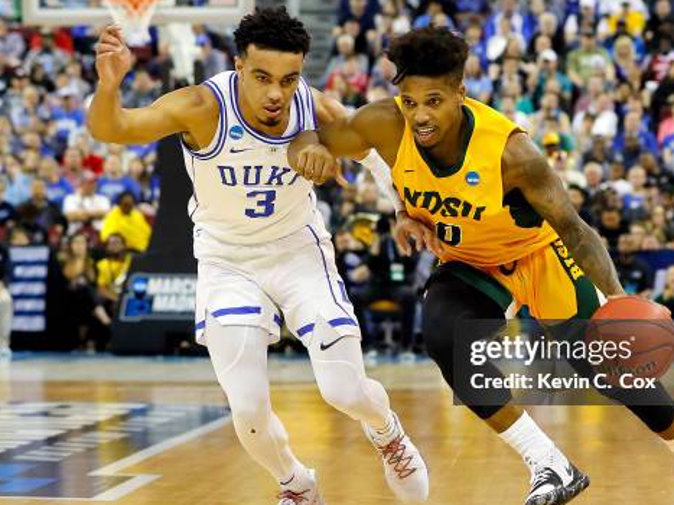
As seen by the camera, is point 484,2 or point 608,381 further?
point 484,2

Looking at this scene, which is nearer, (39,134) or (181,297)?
(181,297)

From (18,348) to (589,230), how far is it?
11.3 m

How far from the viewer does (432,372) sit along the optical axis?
12793 mm

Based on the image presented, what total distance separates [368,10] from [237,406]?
1396 cm

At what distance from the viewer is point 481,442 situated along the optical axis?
844cm

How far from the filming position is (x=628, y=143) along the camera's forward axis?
15.3 metres

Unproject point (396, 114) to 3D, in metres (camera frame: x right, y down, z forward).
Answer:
(0.23, -0.54, 5.50)

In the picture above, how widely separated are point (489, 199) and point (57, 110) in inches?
541

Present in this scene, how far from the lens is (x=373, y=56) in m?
18.1

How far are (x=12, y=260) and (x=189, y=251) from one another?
2.53m

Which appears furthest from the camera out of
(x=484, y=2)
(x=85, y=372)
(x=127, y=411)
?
(x=484, y=2)

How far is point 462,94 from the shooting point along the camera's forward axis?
5377mm

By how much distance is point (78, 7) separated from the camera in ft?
44.3

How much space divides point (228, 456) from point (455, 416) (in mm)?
2283

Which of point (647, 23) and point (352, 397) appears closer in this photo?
point (352, 397)

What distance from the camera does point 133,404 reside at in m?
10.4

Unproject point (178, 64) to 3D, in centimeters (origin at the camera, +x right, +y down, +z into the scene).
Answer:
(-159, -188, 1406)

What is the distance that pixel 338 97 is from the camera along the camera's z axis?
55.2ft

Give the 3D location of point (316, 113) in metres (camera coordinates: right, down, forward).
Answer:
(-0.08, -0.58, 5.81)

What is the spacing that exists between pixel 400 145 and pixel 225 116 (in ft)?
2.34

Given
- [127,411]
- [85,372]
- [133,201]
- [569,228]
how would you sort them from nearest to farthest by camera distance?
[569,228]
[127,411]
[85,372]
[133,201]

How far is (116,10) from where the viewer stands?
13.2 metres
